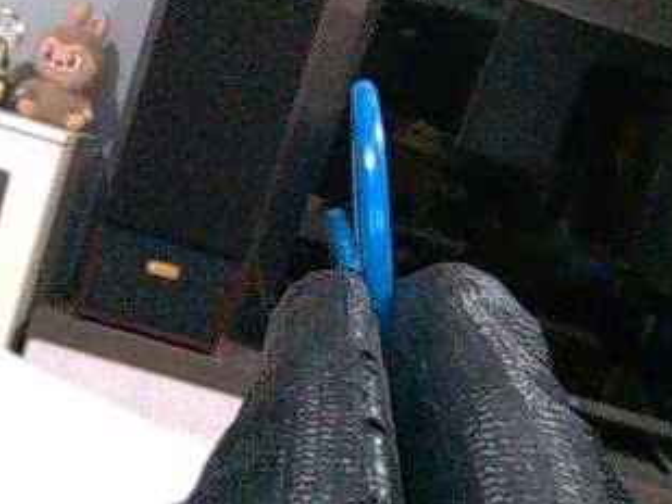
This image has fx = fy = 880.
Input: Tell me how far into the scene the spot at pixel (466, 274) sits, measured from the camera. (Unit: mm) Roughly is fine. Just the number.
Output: 93
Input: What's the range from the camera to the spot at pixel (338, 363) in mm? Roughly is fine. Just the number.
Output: 72
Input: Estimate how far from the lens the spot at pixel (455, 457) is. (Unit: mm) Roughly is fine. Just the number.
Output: 66
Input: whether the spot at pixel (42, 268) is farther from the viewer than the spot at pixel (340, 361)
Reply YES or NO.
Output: YES
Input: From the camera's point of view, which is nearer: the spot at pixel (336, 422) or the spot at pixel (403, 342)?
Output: spot at pixel (336, 422)
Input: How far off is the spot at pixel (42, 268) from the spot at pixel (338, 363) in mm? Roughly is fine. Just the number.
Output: 1313
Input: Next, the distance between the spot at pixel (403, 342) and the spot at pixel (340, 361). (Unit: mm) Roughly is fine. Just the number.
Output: 15
